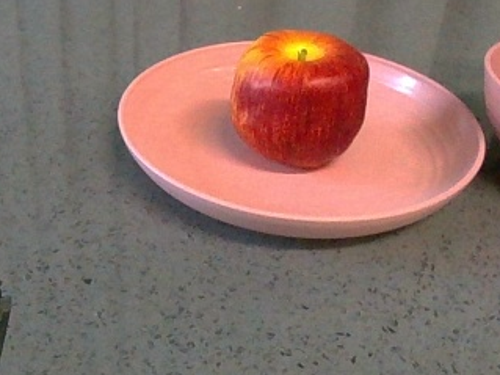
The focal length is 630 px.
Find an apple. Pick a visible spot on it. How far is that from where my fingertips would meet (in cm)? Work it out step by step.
Where the fingertips would meet: at (250, 264), depth: about 10.2 cm
Apple: at (301, 98), depth: about 29.7 cm
Forward = object depth - fingertip depth = 29.7 - 10.2 = 19.5 cm
Right of the fingertips: about 4.1 cm
Down from the fingertips: about -3.8 cm
Distance = sqrt(forward^2 + right^2 + down^2) = sqrt(19.5^2 + 4.1^2 + (-3.8)^2) = 20.3 cm
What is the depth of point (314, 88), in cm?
29.7
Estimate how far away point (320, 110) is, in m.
0.299
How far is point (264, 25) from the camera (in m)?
0.549
